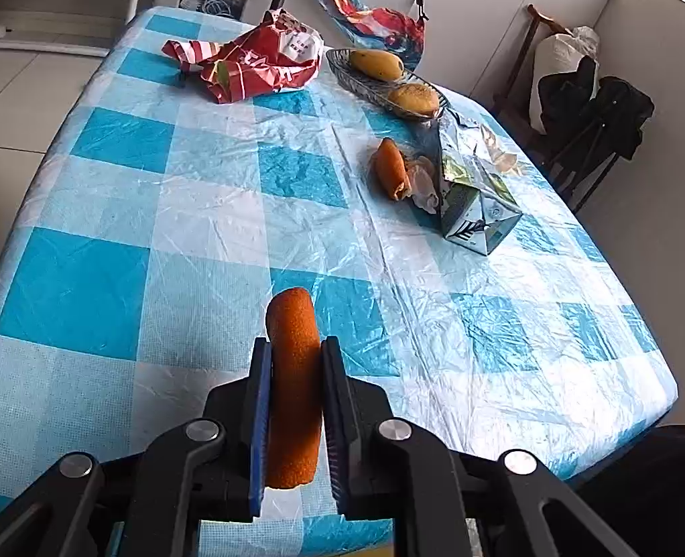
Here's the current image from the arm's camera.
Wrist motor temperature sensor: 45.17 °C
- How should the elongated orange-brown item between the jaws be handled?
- Gently, with a light grip.
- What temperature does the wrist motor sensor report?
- 45.17 °C
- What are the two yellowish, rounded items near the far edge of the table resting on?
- They are resting on a shallow, patterned dish.
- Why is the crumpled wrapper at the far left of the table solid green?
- The crumpled wrapper is not solid green; it is mainly red with some white.
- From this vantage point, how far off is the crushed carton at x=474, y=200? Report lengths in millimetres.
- 254 millimetres.
